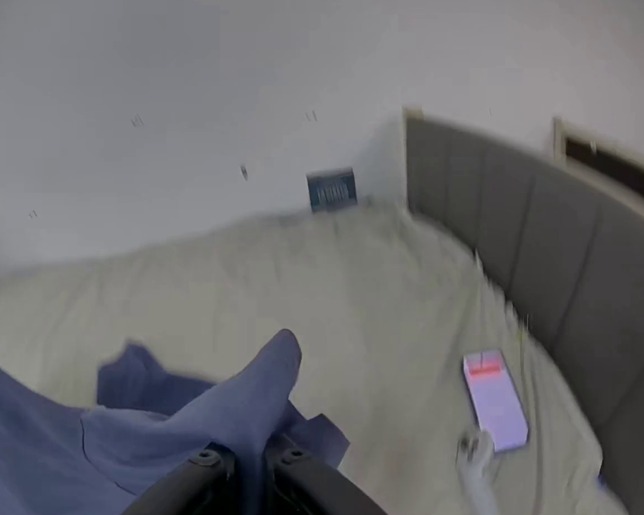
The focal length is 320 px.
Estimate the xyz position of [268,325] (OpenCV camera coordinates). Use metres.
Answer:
(-0.106, 0.137, 0.615)

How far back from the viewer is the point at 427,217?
3.102ft

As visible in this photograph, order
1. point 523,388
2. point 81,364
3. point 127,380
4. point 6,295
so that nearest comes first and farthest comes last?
point 523,388, point 127,380, point 81,364, point 6,295

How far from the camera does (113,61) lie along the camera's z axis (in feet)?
2.705

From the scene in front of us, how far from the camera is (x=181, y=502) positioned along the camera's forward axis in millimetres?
53

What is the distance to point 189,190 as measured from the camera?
3.618 feet

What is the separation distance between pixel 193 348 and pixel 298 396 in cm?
24.8

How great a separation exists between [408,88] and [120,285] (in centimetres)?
119.2

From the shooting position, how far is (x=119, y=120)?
0.930 m

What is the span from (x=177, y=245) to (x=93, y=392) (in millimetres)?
656

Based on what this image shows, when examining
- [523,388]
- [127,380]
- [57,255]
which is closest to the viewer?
[523,388]

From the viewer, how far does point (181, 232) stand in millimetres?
1169

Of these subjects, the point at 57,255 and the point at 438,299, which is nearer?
the point at 438,299

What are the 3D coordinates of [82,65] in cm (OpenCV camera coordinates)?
(-80.8, -75.2, 79.4)

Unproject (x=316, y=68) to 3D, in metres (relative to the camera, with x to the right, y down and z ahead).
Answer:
(0.008, -0.650, 0.984)

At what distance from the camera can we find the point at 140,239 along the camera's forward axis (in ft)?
3.773

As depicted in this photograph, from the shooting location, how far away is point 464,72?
1.042m

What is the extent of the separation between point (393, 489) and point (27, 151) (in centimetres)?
159.2

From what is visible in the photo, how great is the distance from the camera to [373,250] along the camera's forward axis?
81.2 cm

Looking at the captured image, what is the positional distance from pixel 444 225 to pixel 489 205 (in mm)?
229

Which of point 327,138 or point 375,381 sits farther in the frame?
point 327,138

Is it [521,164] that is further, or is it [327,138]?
[327,138]

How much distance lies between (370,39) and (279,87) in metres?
0.370
